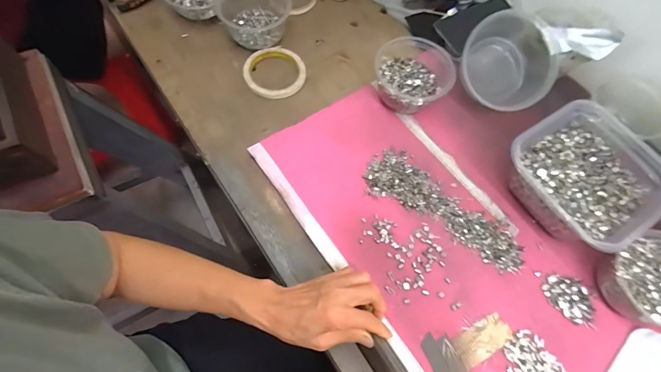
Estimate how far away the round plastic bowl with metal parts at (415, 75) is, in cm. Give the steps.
Opposite edges: (375, 75), (456, 75)
Real size ≈ 12.4 cm
Size in the image = 456 − 375 = 81 px
Focal length ≈ 340 px
Distance = focal length × real size ÷ size in the image = 340 × 12.4 ÷ 81 = 52.0 cm
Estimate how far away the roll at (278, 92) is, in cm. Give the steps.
Opposite edges: (242, 73), (306, 73)
Real size ≈ 10.3 cm
Size in the image = 306 − 242 = 64 px
Distance = focal length × real size ÷ size in the image = 340 × 10.3 ÷ 64 = 54.7 cm
